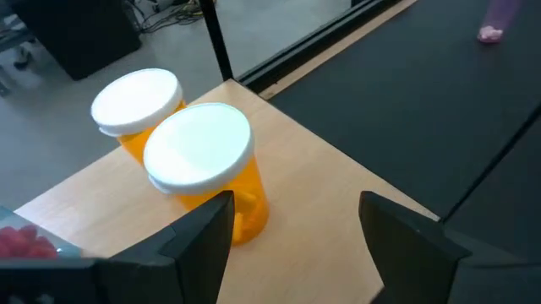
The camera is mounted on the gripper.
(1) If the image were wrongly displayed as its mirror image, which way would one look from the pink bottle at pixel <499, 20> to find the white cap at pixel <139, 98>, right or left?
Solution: right
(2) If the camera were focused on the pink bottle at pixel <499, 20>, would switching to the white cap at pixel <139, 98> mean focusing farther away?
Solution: no
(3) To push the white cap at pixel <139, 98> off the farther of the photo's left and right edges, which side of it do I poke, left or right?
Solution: left
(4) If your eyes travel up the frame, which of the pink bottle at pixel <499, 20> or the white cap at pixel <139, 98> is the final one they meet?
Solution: the pink bottle
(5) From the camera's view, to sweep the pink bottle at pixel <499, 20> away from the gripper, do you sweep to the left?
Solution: no
